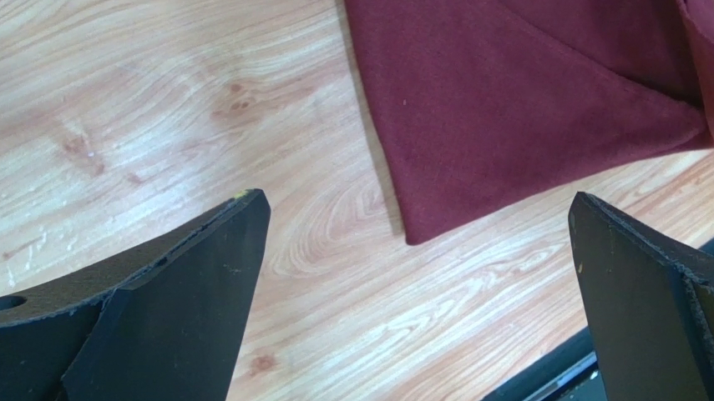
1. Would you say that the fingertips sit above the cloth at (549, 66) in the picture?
No.
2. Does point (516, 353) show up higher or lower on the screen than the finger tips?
In the photo, point (516, 353) appears lower than the finger tips.
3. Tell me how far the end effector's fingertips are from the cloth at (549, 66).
That's about 27 cm.
